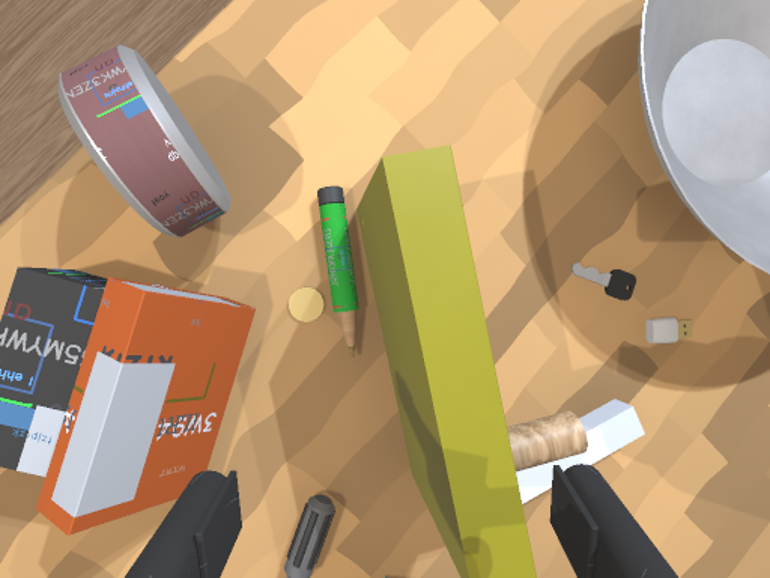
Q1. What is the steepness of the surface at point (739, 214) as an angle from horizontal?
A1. 42°.

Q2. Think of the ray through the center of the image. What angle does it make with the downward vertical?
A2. 8°.

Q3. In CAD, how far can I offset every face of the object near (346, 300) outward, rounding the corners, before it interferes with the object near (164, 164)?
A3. 4.9cm.

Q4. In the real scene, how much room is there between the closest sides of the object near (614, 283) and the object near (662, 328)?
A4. 2.0cm.

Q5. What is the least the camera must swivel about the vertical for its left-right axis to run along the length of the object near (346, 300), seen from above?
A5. 82°.

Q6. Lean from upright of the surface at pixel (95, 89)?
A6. 71°.

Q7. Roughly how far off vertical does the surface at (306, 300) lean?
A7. 90°.

